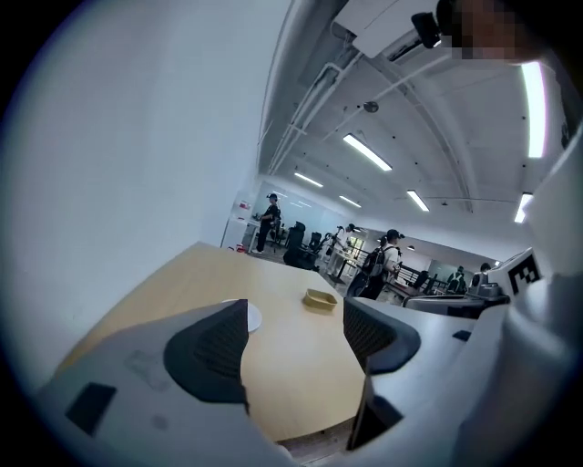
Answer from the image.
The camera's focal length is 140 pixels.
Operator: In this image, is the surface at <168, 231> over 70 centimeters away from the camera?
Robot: no
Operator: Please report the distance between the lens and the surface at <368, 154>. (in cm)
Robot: ~209.5 centimeters
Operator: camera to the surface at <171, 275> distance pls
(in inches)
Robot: ~16.6 inches
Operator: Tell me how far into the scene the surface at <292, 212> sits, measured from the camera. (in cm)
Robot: ~505.0 centimeters
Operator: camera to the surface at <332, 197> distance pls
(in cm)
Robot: ~515.7 centimeters
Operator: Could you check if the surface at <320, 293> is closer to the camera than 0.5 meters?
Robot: no
